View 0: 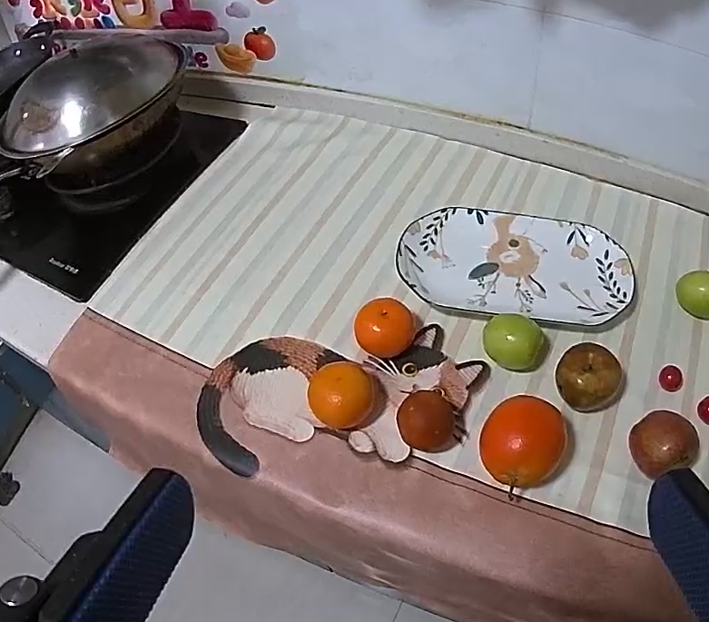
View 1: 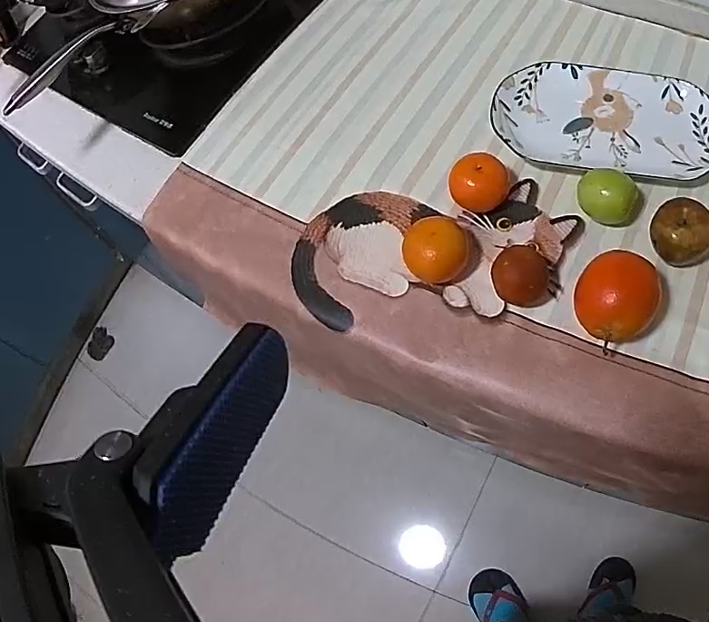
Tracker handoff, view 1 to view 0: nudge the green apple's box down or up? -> down
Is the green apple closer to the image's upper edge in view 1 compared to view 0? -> yes
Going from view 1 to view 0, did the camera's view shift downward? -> no
